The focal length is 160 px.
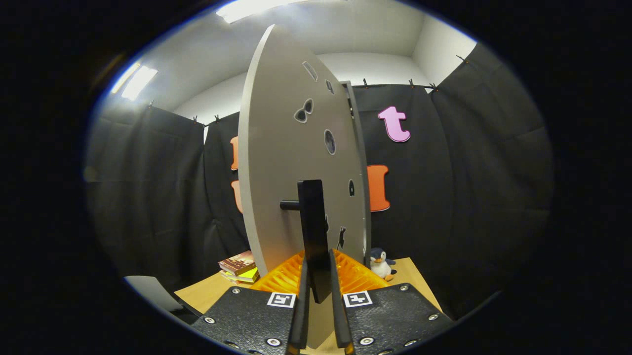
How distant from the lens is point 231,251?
3.270ft

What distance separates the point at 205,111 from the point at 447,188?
2.367 metres

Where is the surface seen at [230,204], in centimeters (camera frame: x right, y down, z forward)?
(-64.4, 17.2, 102.6)

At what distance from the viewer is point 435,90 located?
74.8cm

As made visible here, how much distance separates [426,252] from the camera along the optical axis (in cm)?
77.5

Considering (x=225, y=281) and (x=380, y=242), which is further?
(x=380, y=242)

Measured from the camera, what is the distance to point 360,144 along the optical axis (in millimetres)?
430

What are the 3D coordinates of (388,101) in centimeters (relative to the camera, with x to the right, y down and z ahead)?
(45.6, -63.1, 88.2)

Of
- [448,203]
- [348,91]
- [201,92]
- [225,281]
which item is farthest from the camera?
[201,92]

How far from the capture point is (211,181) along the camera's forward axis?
3.361 feet

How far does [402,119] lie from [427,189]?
52.0 cm

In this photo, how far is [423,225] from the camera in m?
0.800

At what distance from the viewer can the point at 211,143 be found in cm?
104.5

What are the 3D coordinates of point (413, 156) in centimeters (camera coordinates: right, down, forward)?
(55.0, -19.1, 84.2)

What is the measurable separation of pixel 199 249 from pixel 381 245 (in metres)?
1.257

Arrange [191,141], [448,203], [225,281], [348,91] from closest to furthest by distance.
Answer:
1. [348,91]
2. [225,281]
3. [448,203]
4. [191,141]

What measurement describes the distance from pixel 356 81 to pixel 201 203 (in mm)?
1628

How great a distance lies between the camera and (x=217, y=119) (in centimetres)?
106.8

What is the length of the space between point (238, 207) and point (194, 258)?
593 millimetres

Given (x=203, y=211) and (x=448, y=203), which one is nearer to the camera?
(x=448, y=203)

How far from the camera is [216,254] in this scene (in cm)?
91.3

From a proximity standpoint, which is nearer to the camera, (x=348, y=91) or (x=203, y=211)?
(x=348, y=91)

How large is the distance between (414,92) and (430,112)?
0.695 feet
